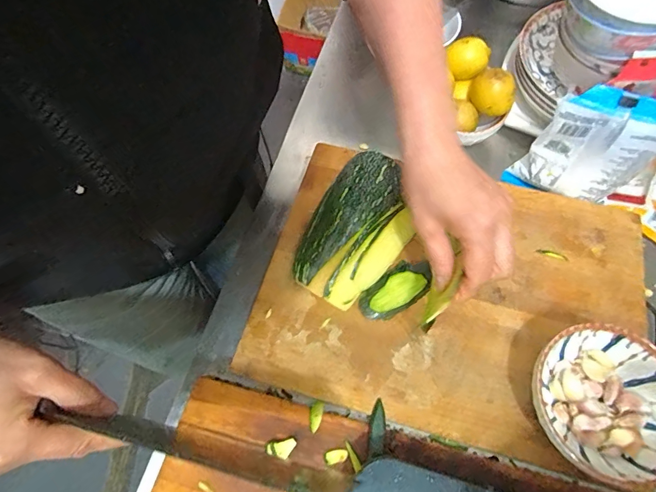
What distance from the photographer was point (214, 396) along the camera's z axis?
1.264 feet

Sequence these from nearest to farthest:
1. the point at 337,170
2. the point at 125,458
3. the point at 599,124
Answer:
1. the point at 599,124
2. the point at 337,170
3. the point at 125,458

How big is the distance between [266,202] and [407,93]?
249 mm

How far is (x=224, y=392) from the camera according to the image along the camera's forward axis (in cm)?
38.8

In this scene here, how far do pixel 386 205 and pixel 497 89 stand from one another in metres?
0.19

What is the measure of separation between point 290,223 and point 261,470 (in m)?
0.23

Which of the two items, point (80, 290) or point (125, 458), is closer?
point (80, 290)

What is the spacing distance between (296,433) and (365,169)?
0.25m

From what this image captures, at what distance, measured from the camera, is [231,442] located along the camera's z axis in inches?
14.33

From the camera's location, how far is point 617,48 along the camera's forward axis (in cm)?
37.8

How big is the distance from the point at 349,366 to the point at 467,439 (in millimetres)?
119

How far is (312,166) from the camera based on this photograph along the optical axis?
0.47 metres

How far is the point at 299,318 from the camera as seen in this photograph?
1.308ft

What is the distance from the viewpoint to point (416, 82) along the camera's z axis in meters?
0.29

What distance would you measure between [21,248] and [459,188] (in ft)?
1.22

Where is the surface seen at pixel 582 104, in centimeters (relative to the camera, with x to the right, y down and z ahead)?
(23.5, -13.1, 35.6)

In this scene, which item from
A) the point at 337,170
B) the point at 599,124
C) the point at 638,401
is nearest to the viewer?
the point at 638,401

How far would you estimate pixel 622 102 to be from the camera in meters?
0.35

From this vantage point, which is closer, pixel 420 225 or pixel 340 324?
pixel 420 225

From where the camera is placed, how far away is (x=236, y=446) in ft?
1.19

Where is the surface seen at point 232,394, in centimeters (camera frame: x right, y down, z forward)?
(-8.8, 13.8, 38.7)

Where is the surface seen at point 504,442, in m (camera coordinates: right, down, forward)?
(0.153, 0.170, 0.348)
